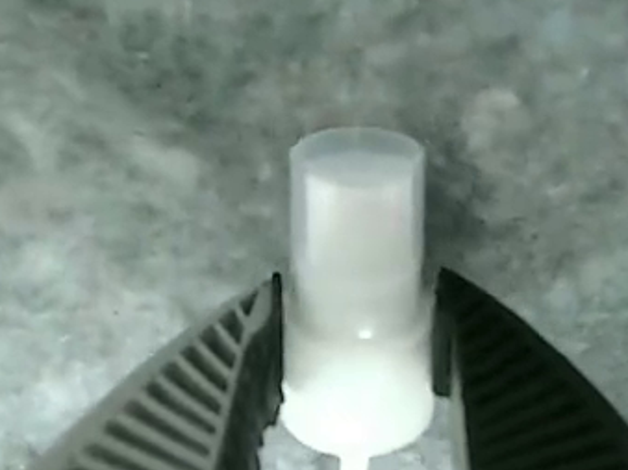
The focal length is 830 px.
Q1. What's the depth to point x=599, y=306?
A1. 0.128 metres

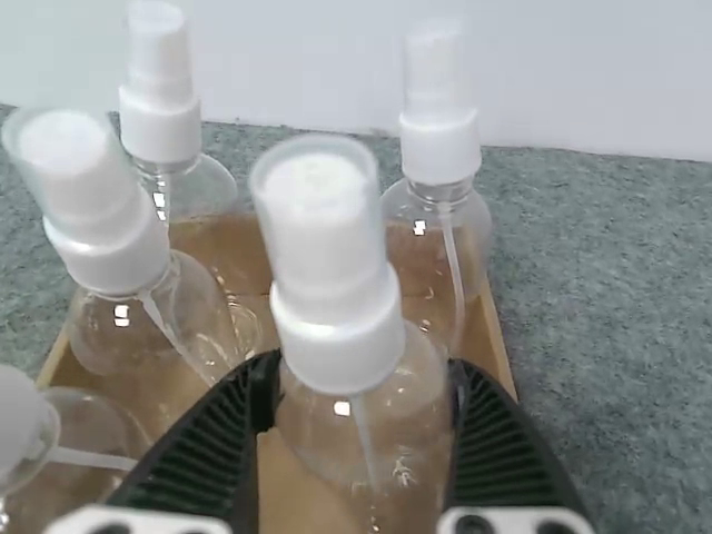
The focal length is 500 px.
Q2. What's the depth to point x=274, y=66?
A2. 0.326 metres

